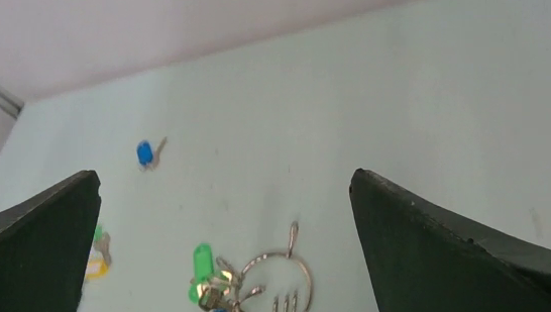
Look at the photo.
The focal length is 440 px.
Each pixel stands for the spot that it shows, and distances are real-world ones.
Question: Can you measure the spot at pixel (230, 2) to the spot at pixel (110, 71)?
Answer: 29.5 cm or so.

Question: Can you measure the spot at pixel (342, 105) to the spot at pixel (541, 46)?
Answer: 21.0 cm or so.

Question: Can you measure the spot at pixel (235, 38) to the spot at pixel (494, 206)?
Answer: 43.4 cm or so.

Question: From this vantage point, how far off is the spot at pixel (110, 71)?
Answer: Its depth is about 77.1 cm.

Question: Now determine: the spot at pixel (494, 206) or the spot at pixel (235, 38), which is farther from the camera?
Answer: The spot at pixel (235, 38) is the more distant one.

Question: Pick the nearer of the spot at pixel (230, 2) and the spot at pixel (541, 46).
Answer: The spot at pixel (541, 46), I think.

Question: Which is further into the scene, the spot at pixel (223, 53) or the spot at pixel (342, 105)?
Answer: The farther one is the spot at pixel (223, 53).

